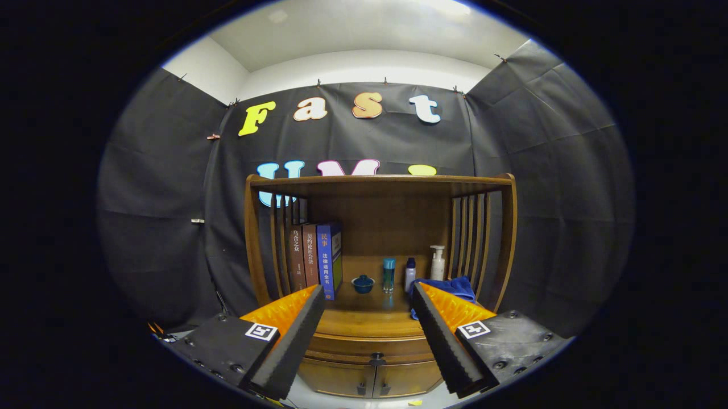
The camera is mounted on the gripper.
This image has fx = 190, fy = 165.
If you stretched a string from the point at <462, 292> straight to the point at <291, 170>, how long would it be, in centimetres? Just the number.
109.0

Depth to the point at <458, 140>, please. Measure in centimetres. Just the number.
100.8

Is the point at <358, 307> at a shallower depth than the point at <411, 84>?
yep

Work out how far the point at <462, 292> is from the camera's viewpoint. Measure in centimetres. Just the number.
41.6

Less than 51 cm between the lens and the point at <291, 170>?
nope

